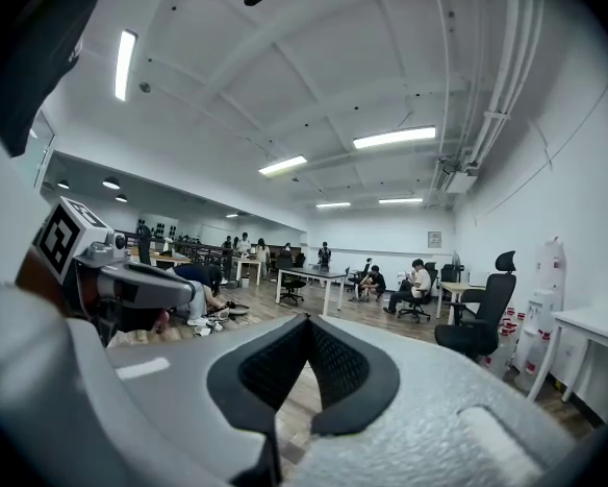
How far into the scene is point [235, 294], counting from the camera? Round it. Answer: About 11 feet.
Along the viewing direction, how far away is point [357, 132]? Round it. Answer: Depth: 9 feet.
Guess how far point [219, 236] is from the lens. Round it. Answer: About 18 feet.
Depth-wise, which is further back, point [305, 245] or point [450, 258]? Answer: Point [305, 245] is further away.
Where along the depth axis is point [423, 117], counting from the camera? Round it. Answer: The camera is 6 feet from point [423, 117].
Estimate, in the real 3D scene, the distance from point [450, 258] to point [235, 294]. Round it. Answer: Straight line: 21 feet.
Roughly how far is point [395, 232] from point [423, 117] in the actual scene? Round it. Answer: That's roughly 13 feet.
